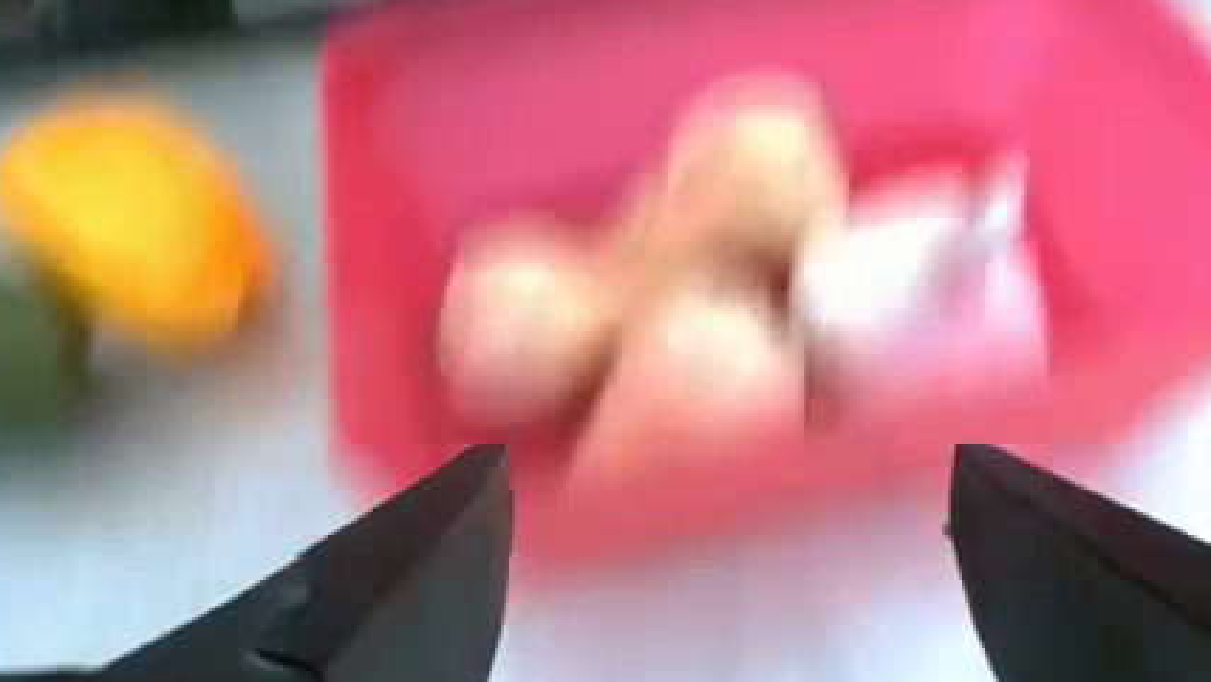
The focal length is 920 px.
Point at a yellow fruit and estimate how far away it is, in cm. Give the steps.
Pixel: (120, 202)
Edge pixels: (34, 121), (246, 313)
Size in the image = sqrt((246 - 34)^2 + (313 - 121)^2) = 286 px
Real size: about 6.4 cm
Depth = focal length * real size / size in the image = 920 * 6.4 / 286 = 20.6 cm
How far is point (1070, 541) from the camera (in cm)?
8.2
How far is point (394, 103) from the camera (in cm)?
21.7
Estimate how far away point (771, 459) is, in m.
0.179
